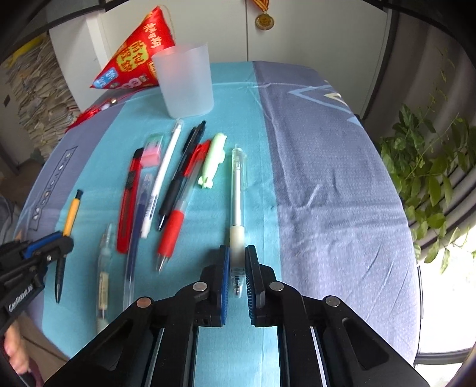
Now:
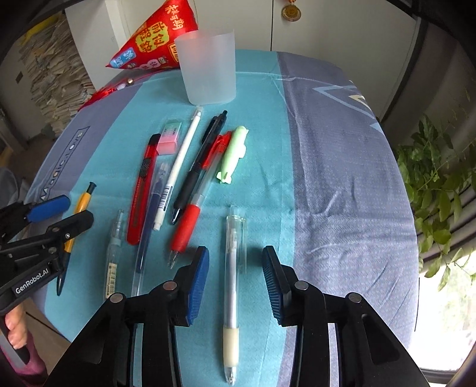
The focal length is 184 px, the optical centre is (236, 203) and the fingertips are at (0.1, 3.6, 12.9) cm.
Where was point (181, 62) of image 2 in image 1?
[159, 78]
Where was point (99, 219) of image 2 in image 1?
[89, 233]
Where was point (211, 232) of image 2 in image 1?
[195, 236]
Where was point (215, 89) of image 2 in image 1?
[193, 101]
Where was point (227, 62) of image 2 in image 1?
[203, 74]
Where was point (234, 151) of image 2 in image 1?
[213, 157]
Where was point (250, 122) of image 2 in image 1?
[229, 129]
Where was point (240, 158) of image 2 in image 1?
[220, 163]
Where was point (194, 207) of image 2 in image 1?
[178, 213]
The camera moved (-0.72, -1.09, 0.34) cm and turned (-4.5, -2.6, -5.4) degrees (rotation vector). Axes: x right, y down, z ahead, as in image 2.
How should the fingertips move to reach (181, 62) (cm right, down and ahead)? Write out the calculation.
In image 1: (159, 78)
Lens distortion: too large to triangulate
Depth: about 15.8 cm
Right of the camera: about -6.4 cm
Down from the camera: about -16.2 cm
From the fingertips = (right, down, depth) - fingertips = (-6.4, -16.2, 15.8) - (0.1, 3.6, 12.9) = (-6.5, -19.8, 2.9) cm
Between the fingers? no
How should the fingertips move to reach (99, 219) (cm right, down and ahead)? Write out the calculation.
In image 1: (89, 233)
Lens distortion: large, but it mostly cancels out here
Corrected for the turn = (89, 233) rotated by (4.5, 2.6, 5.4) degrees = (102, 205)
Disparity in y = 205 - 219 = -14 px
Pixels from centre = 205 - 203 = 2 px
Depth = (focal length * move down - pixels from centre * move ahead) / disparity = (184 * (-1.09) - 2 * 0.34) / (-14) = (-200.56 - 0.68) / (-14) = -201.24 / (-14) = 14.4 cm
Right of the camera: about -13.5 cm
Down from the camera: about 1.6 cm
From the fingertips = (right, down, depth) - fingertips = (-13.5, 1.6, 14.4) - (0.1, 3.6, 12.9) = (-13.6, -2.0, 1.5) cm
Between the fingers? no
